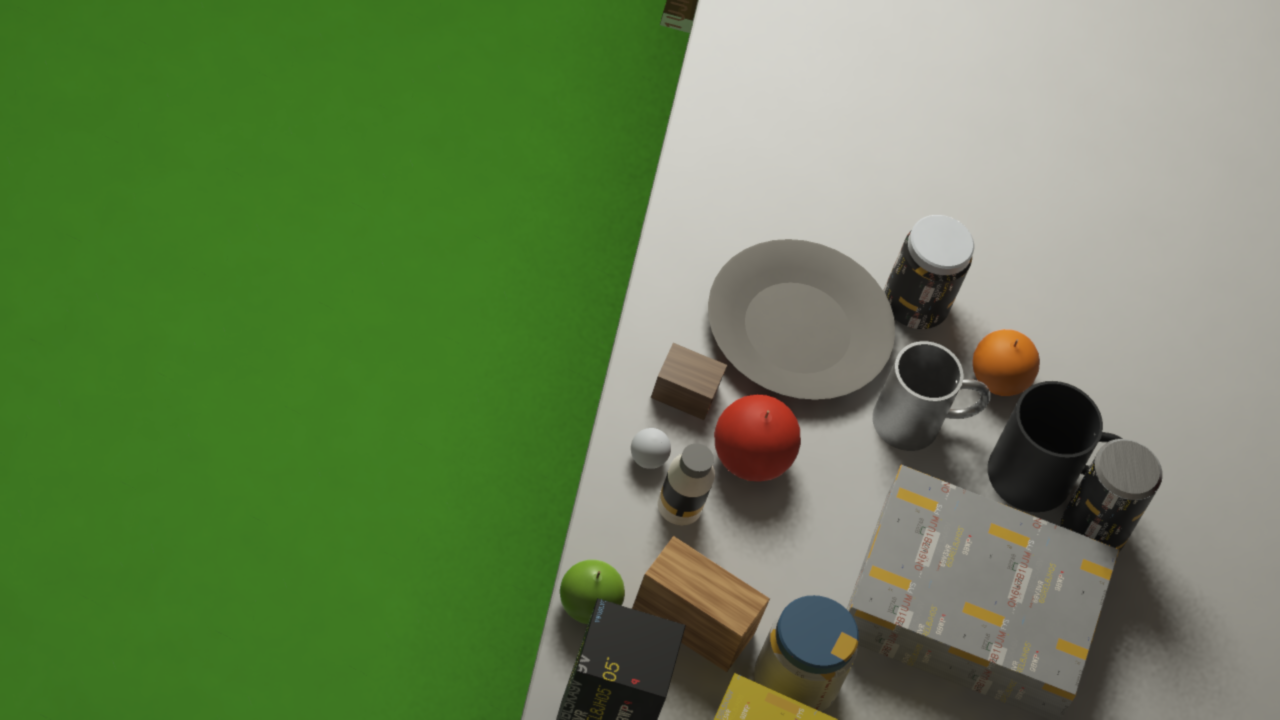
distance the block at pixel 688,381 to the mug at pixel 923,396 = 0.22 metres
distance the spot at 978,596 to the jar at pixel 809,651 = 0.20 metres
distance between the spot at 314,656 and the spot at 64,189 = 0.75 metres
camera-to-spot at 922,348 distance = 3.23 metres
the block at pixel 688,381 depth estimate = 3.22 metres
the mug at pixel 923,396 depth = 3.20 metres
